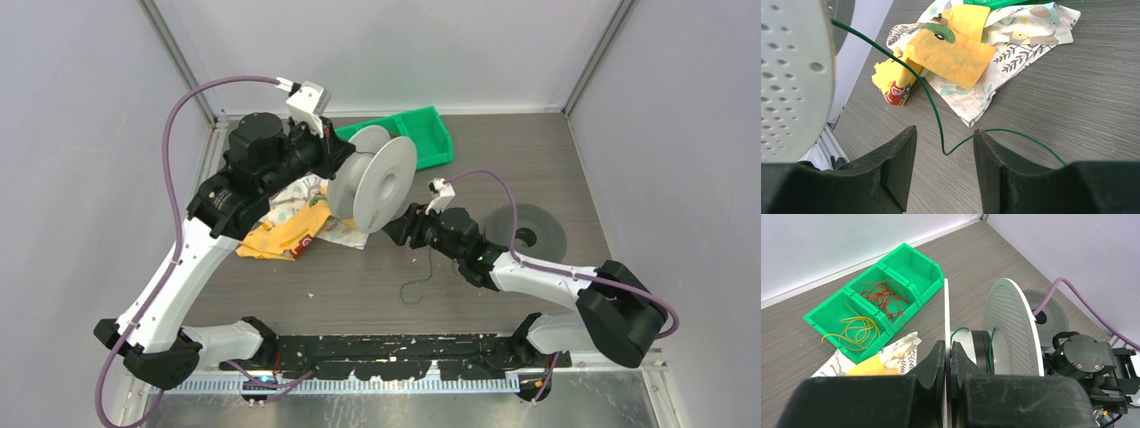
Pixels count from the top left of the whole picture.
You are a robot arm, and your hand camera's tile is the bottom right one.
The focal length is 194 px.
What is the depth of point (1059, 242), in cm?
69.4
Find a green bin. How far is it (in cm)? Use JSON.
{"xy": [928, 280], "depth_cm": 66.4}
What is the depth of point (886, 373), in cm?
49.1
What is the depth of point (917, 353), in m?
0.548
